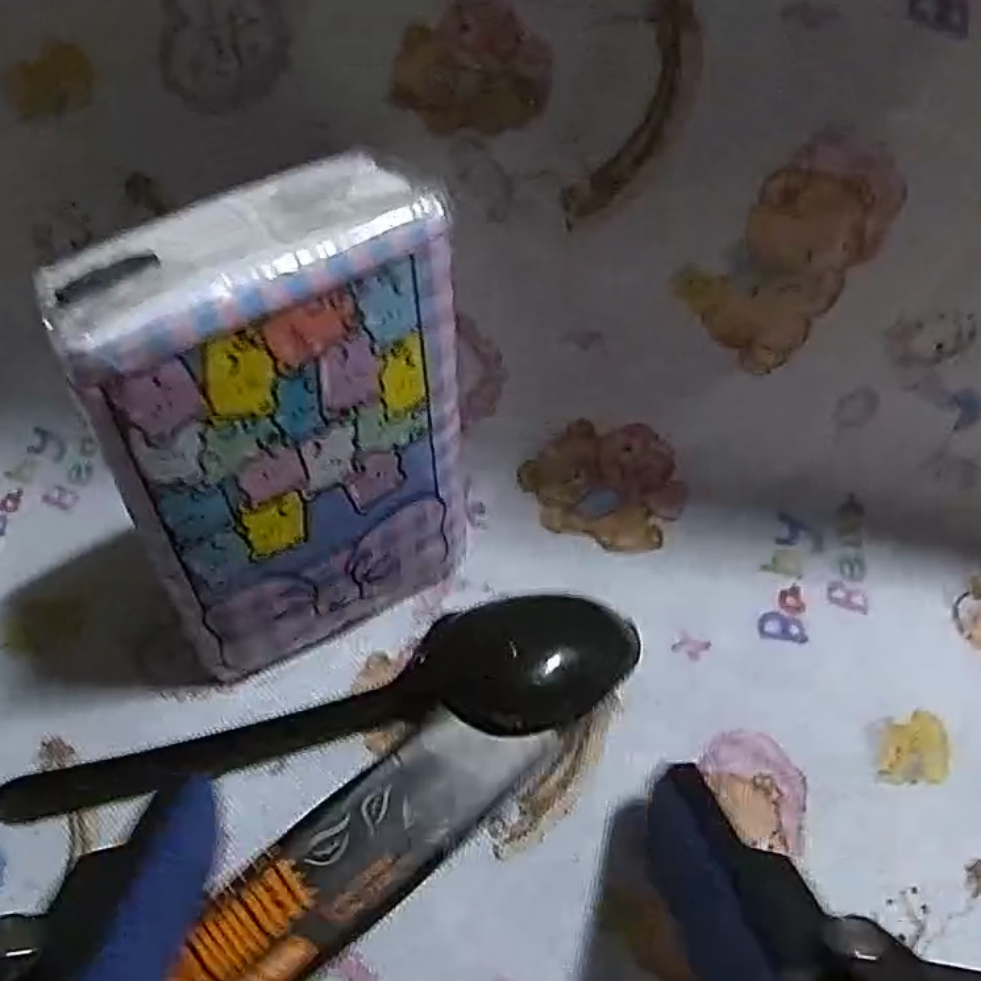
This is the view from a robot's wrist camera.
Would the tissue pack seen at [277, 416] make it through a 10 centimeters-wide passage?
yep
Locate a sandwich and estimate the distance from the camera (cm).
I can't spot any sandwich.
